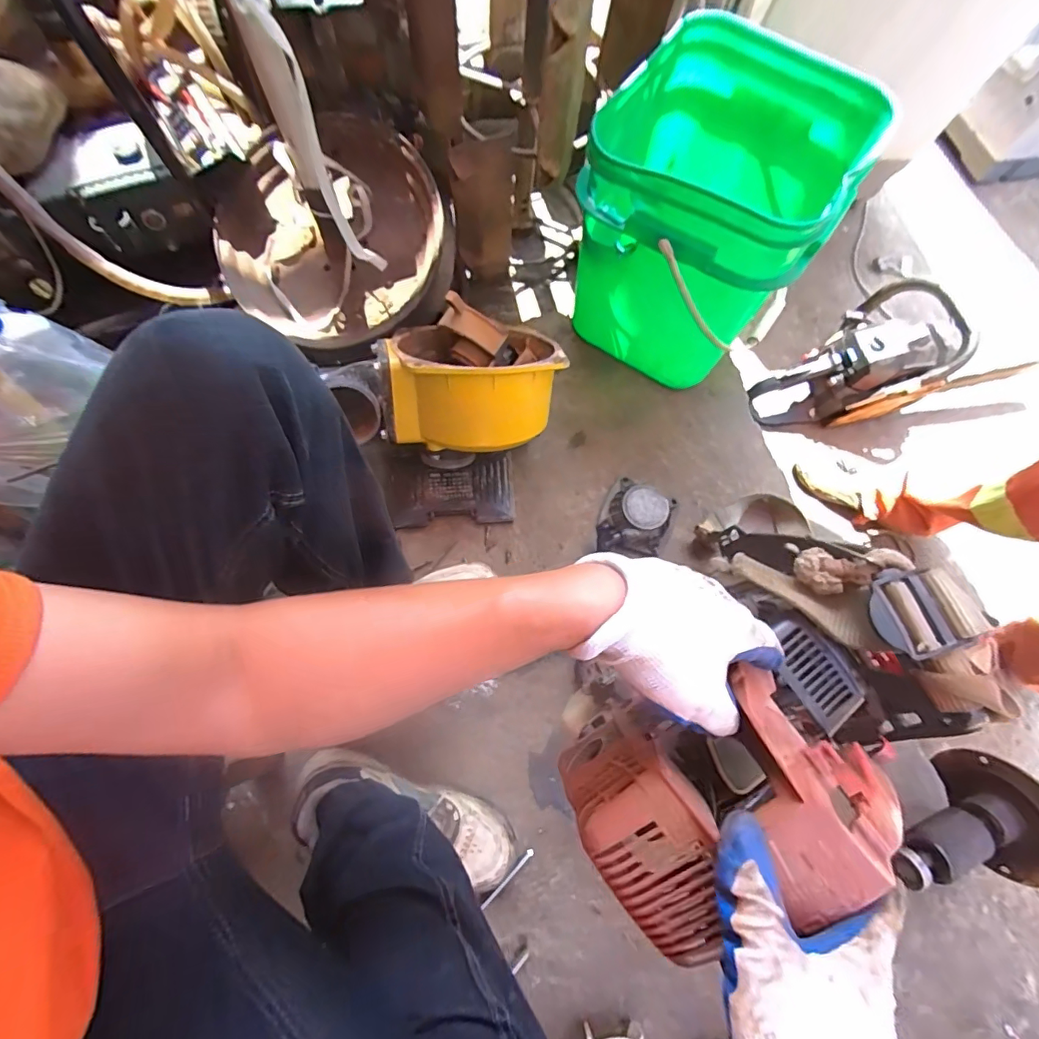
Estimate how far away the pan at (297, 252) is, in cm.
71.9
